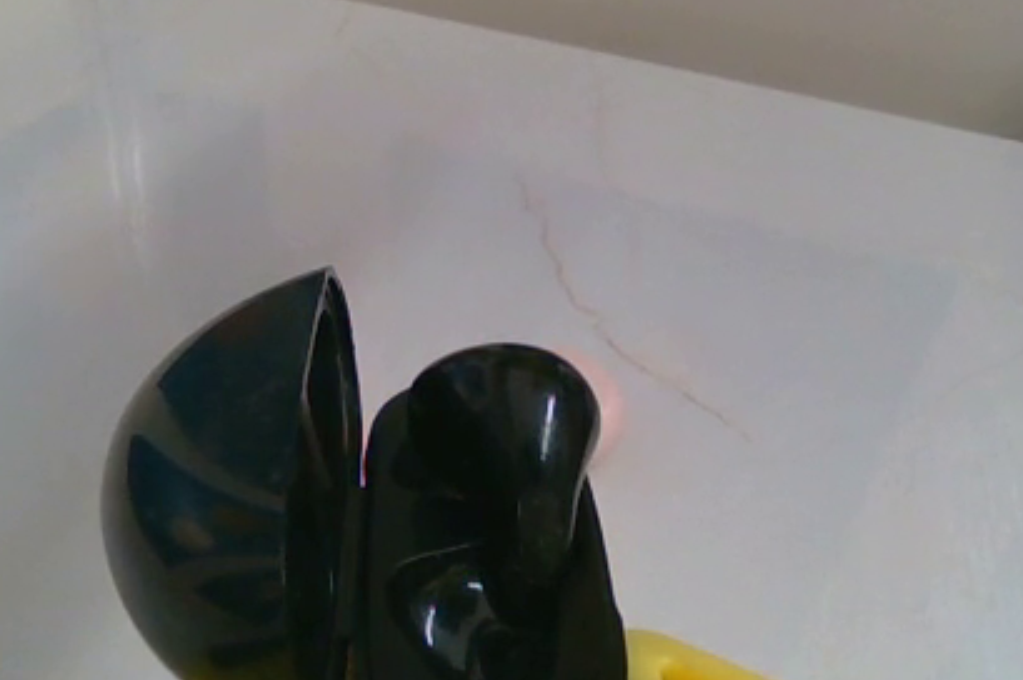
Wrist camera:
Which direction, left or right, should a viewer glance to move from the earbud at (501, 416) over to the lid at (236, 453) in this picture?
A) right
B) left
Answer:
B
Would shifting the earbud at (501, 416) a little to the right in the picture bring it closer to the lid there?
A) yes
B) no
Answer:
B
